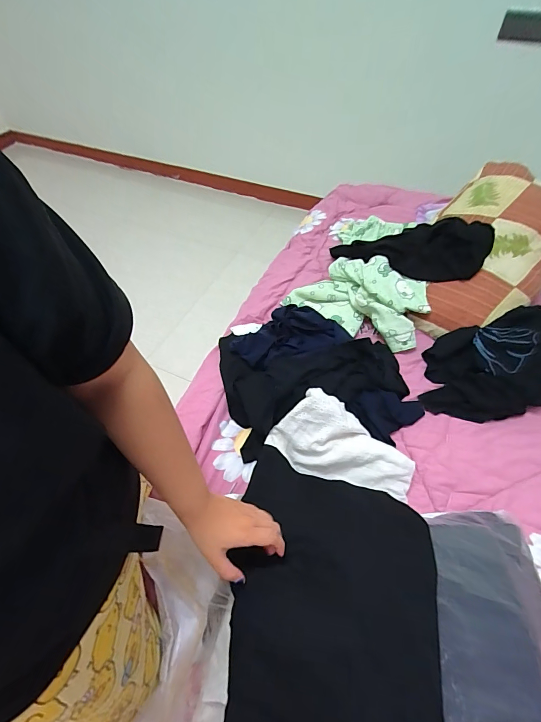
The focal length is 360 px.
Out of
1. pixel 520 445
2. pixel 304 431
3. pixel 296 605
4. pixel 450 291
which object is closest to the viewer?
pixel 296 605

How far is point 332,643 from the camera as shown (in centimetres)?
41.7

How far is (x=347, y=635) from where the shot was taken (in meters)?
0.42

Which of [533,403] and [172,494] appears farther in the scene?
[533,403]

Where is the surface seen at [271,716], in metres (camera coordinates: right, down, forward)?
(0.001, 0.383, 0.385)

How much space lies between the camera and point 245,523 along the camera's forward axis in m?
0.45

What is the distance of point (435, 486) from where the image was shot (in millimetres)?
673

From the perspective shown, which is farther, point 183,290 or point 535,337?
point 183,290

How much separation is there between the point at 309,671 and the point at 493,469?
0.49 m

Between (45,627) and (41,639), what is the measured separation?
17mm

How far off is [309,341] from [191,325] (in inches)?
41.60

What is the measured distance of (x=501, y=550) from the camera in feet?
1.74

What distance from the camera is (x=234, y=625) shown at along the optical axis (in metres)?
0.44

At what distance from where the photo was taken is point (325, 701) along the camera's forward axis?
38.9cm

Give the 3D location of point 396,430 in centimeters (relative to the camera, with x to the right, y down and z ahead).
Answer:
(26.2, 14.5, 74.0)

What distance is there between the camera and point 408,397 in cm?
77.7

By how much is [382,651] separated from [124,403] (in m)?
0.41

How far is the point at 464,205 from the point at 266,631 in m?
1.03

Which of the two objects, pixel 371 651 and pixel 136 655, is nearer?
pixel 371 651

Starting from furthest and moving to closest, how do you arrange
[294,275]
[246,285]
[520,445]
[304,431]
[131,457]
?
[246,285] → [294,275] → [520,445] → [304,431] → [131,457]

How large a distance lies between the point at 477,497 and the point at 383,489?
0.17 m

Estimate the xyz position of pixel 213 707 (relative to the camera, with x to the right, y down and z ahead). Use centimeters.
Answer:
(-7.3, 44.0, 45.2)

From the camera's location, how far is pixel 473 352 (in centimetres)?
76.8
